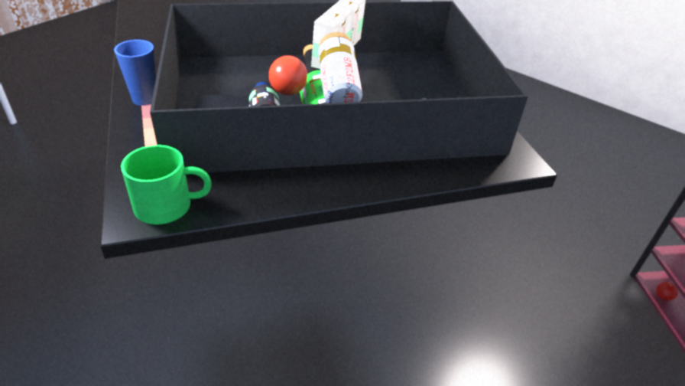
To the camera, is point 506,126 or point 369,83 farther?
point 369,83

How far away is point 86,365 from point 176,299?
1.099 feet

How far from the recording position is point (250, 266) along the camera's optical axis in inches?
76.91

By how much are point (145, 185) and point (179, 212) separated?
0.243 ft

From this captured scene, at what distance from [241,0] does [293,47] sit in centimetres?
33.9

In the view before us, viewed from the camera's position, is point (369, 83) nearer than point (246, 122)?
No

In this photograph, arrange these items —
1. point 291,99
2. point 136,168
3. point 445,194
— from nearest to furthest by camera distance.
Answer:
1. point 136,168
2. point 445,194
3. point 291,99

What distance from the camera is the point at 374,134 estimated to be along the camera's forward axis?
0.883 metres

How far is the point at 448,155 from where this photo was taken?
0.938 m

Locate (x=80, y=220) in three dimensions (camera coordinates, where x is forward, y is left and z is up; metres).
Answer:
(2.082, 1.021, -0.109)

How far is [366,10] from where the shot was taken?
1.154m

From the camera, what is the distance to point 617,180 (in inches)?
96.54

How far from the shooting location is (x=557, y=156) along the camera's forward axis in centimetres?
256.7

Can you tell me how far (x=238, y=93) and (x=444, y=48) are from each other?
49.2 centimetres

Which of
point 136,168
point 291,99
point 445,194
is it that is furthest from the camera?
point 291,99

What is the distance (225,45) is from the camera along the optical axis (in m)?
1.155

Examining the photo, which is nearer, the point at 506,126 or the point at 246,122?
the point at 246,122

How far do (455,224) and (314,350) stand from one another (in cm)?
81.2

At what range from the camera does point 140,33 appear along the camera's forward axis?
1.242 metres

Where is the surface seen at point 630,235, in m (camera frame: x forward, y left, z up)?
(2.183, -1.176, -0.173)

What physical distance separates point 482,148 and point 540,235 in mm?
1356

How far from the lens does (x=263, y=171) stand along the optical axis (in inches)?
35.01

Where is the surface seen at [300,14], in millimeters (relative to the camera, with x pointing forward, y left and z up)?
(1136, 90, 380)
